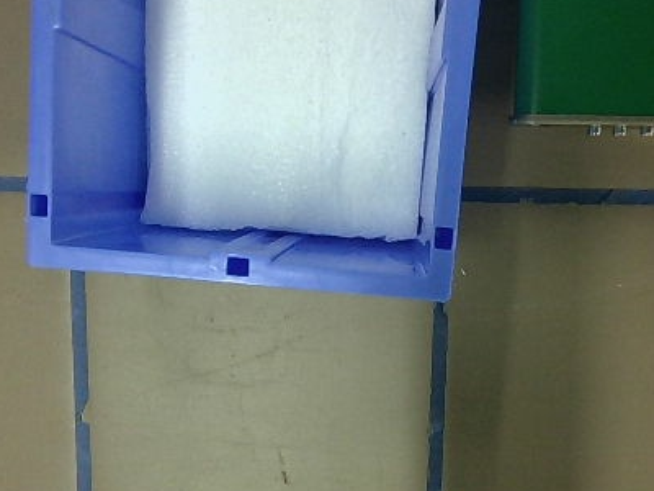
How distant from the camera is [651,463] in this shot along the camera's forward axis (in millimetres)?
490

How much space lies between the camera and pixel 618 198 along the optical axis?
47.9 centimetres

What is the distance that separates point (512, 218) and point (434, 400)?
0.130 meters

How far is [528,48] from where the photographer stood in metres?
0.411

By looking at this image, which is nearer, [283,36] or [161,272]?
[161,272]

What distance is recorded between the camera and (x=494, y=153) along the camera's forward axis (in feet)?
1.584

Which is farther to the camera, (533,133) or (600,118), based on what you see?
(533,133)

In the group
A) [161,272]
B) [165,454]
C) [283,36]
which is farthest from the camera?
[165,454]

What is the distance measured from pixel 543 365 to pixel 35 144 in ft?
1.085

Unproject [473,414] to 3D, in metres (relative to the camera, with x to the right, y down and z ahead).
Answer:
(0.098, 0.113, 0.497)

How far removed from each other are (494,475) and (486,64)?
269mm

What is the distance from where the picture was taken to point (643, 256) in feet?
1.577

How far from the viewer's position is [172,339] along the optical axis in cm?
50.8

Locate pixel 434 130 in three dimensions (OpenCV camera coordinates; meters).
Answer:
(0.055, -0.059, 0.391)

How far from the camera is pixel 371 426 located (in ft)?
1.648

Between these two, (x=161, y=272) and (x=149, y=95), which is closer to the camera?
(x=161, y=272)

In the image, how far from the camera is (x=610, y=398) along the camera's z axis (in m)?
0.489

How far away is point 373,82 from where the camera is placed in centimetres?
45.2

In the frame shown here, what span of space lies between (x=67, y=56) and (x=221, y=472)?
0.937 feet

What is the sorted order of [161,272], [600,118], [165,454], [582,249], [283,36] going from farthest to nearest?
[165,454] → [582,249] → [283,36] → [600,118] → [161,272]

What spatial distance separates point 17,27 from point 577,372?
422mm

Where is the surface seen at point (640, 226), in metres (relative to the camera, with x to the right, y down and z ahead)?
(0.201, -0.012, 0.479)

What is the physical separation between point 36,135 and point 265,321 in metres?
0.196
